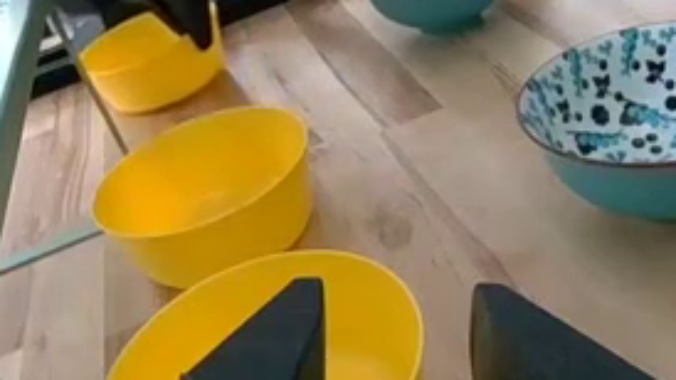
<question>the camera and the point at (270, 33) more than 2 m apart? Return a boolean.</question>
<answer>false</answer>
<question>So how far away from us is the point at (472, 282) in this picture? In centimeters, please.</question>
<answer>~36 cm</answer>
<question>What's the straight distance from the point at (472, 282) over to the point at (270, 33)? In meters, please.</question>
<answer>~0.41 m</answer>
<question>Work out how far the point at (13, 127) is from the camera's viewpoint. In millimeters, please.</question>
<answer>~267 mm</answer>
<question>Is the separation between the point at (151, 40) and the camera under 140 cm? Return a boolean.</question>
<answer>true</answer>
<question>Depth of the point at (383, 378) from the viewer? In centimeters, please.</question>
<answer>~32 cm</answer>
